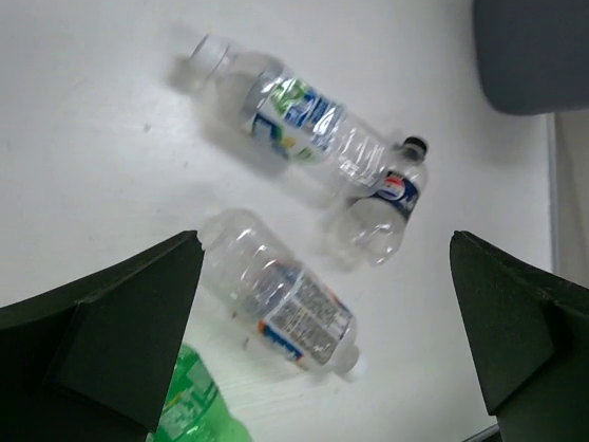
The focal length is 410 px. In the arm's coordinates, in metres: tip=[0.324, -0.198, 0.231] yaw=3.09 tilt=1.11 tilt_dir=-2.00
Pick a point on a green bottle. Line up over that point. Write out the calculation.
Green bottle: pixel (195, 416)
Where the gripper would land: (165, 237)
Gap right in the picture ≈ 0.011 m
Gap up in the picture ≈ -0.124 m
Picture right, in the arm's axes = (cos(yaw), sin(yaw)) = (cos(3.09), sin(3.09)) = (-0.999, 0.052)
Picture up, in the arm's axes = (-sin(yaw), cos(yaw)) = (-0.052, -0.999)
Move = gap right × picture right + gap up × picture up = 0.011 × (-0.999, 0.052) + (-0.124) × (-0.052, -0.999) = (-0.005, 0.124) m
Goal = tip + move = (0.324, -0.198) + (-0.005, 0.124) = (0.319, -0.074) m
Length of the move = √((-0.005)² + 0.124²) = 0.124 m
Already lined up (within 0.02 m)? 0.124 ≥ 0.02, so no
